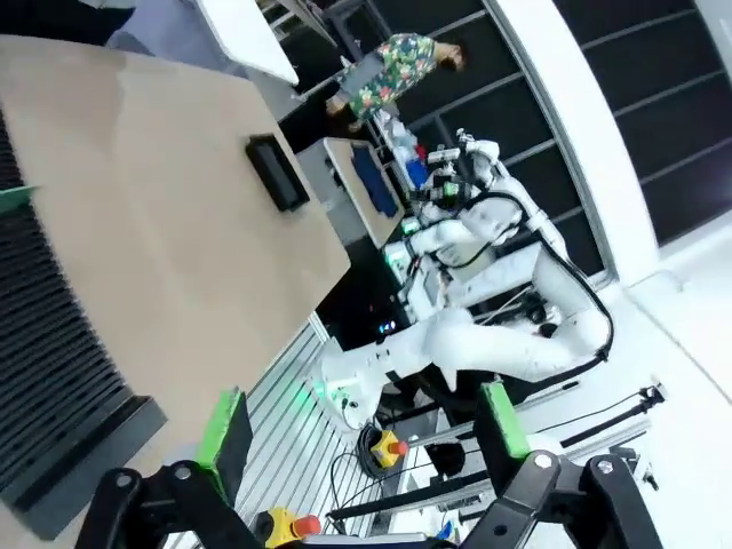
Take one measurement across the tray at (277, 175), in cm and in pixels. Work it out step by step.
True span ~ 19.0 cm
Edges: (255, 135), (297, 209)
Apparent span = sqrt((297 - 255)**2 + (209 - 135)**2) = 85 px
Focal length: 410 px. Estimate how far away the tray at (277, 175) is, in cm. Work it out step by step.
Distance from the camera = focal length * true span / apparent span = 410 * 19.0 / 85 = 91.6 cm
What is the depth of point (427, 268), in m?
2.574
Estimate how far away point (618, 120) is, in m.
4.049
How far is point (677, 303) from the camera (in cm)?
341.4
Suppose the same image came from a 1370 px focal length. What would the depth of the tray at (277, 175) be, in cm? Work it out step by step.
Distance from the camera = focal length * true span / apparent span = 1370 * 19.0 / 85 = 306.2 cm
